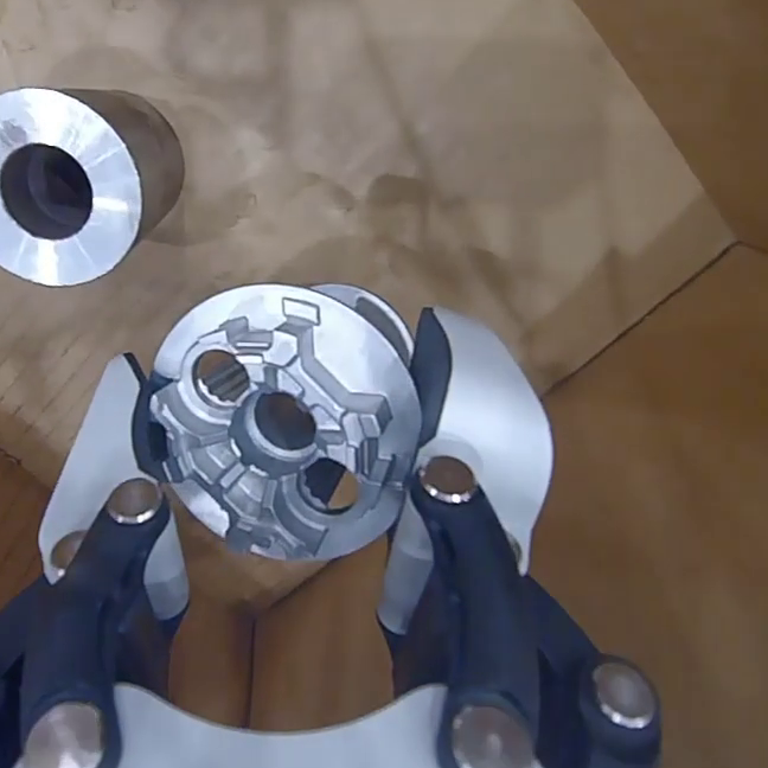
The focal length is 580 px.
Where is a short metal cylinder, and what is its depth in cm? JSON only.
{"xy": [56, 180], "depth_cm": 12.5}
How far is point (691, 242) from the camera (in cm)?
16.7
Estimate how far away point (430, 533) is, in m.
0.077
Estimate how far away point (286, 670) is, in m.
0.197
